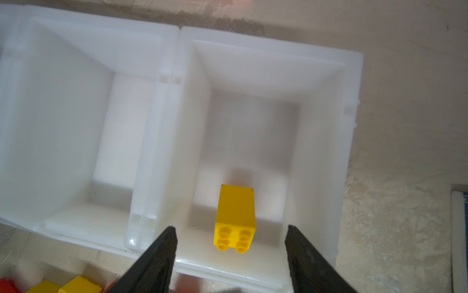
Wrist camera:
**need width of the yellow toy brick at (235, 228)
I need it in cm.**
3.1 cm.

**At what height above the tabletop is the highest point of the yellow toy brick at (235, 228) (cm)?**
5.4 cm.

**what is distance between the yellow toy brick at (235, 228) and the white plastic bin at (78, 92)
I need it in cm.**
18.7 cm.

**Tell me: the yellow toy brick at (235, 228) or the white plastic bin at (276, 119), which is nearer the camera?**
The yellow toy brick.

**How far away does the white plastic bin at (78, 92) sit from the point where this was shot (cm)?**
15.9 cm.

